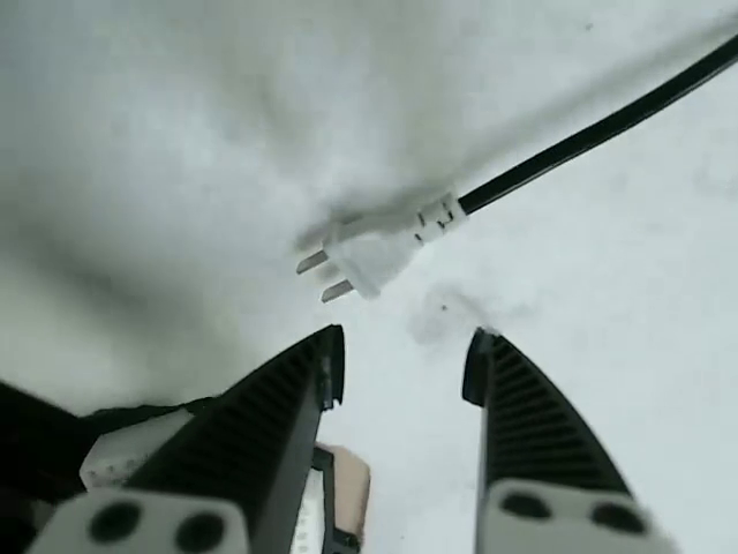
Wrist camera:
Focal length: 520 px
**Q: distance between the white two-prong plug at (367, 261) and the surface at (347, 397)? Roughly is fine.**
7cm.

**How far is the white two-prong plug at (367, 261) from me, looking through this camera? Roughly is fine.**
15cm.

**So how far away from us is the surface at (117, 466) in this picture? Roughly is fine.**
19cm.

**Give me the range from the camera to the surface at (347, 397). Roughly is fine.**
20cm.

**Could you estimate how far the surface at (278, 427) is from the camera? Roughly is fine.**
10cm.

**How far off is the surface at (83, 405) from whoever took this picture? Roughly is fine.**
21cm.

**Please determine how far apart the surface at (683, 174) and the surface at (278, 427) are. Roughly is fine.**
12cm.

